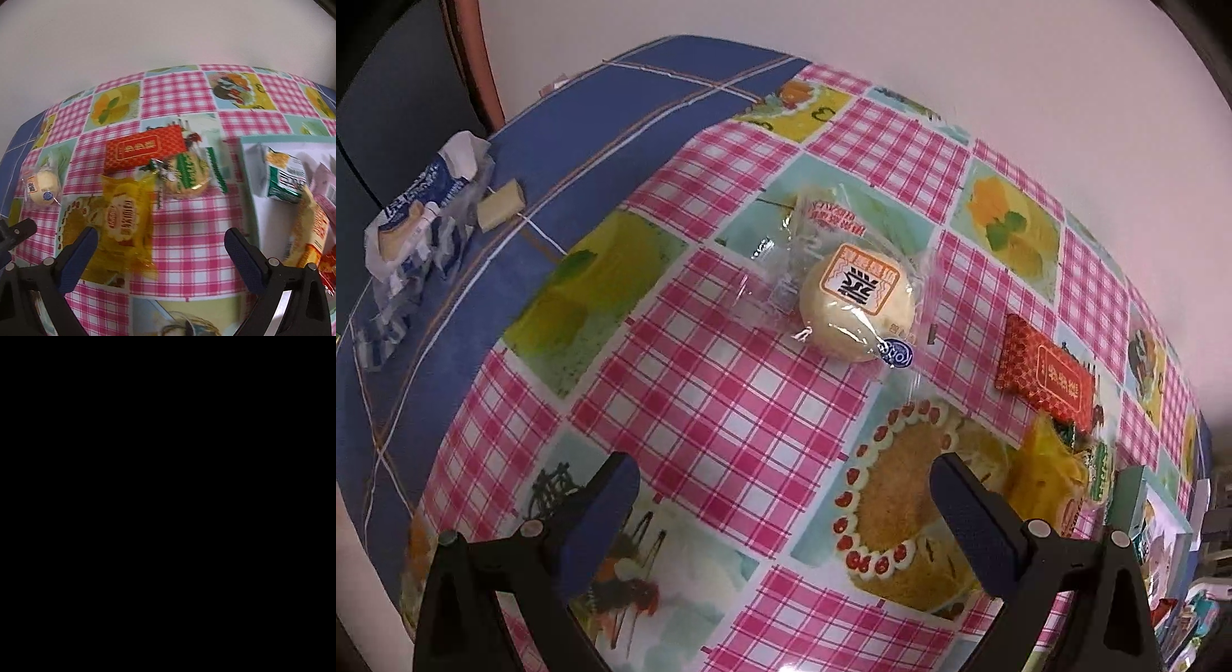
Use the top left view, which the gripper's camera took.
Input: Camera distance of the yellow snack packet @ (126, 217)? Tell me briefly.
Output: Approximately 12.8cm.
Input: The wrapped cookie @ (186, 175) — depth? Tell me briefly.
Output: Close to 16.5cm.
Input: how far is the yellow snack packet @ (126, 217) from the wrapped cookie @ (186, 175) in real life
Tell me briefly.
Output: They're about 7.4cm apart.
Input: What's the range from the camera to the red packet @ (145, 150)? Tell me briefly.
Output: Roughly 20.5cm.
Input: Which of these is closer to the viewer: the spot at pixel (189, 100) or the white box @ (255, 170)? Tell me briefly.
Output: The white box @ (255, 170) is closest.
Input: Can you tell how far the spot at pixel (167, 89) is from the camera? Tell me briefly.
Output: Around 27.6cm.
